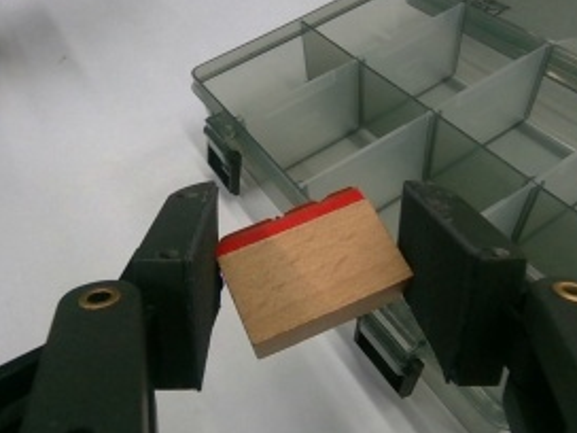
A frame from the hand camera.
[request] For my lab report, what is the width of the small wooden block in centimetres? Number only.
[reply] 3
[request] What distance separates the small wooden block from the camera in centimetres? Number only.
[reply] 9
